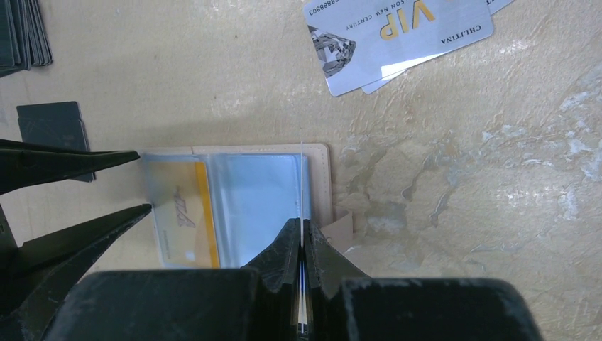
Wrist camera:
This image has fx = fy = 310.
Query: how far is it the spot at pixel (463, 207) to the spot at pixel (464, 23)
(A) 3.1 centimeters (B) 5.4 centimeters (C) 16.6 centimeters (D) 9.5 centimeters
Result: D
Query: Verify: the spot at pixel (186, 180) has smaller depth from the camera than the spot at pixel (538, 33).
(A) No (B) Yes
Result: A
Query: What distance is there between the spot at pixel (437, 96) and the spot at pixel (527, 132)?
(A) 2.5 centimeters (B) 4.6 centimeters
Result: B
